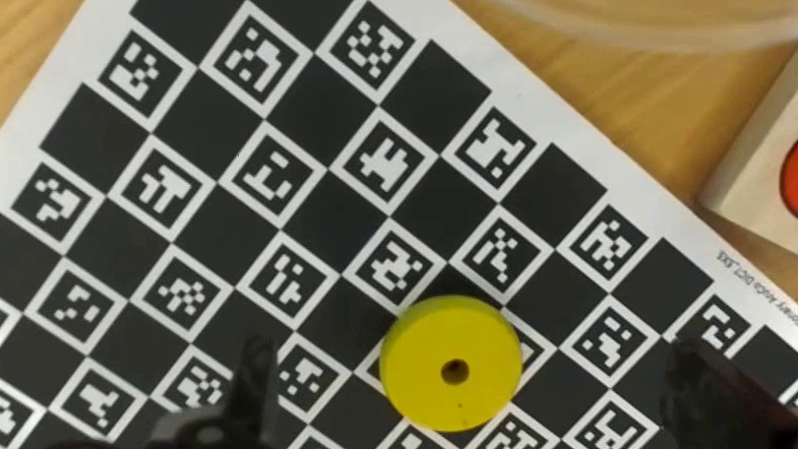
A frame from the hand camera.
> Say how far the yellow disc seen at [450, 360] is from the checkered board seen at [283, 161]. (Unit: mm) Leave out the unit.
68
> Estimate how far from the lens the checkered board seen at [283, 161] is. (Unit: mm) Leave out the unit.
181
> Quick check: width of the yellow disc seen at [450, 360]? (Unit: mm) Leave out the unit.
37
